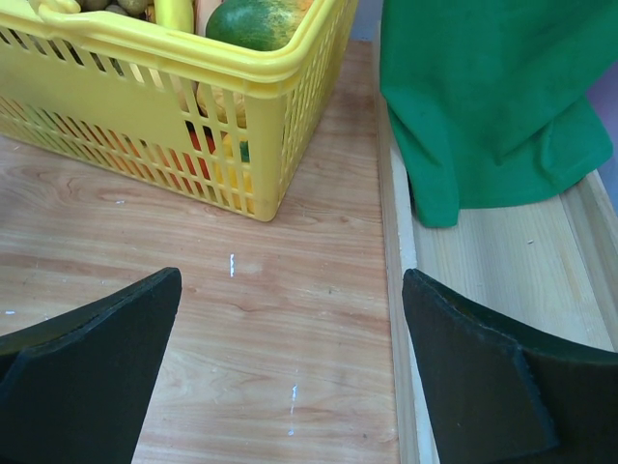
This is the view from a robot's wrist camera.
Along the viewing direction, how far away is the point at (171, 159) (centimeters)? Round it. 36
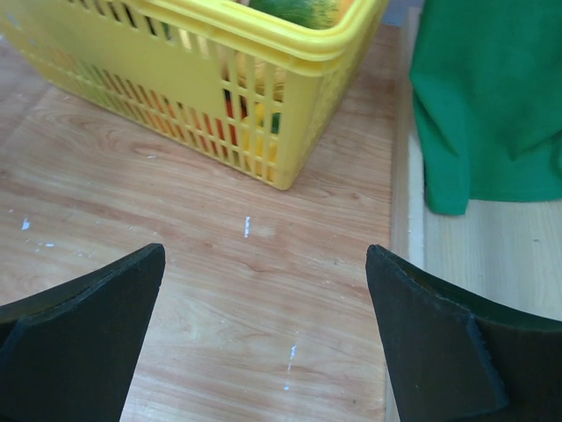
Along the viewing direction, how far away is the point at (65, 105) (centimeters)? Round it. 47
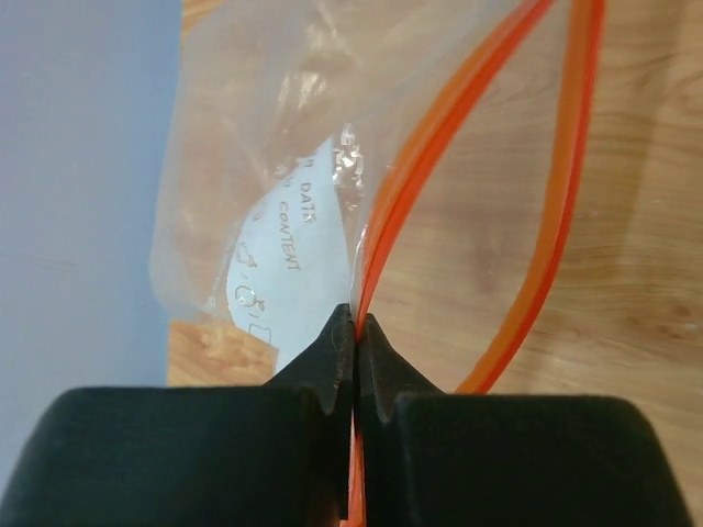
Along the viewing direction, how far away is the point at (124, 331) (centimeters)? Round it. 46
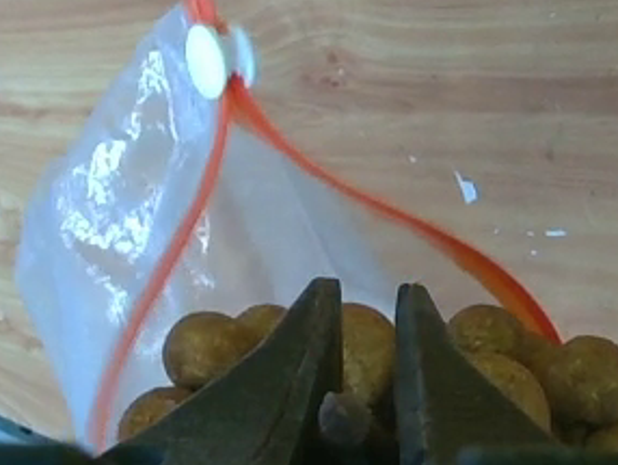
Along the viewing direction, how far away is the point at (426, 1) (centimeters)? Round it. 33
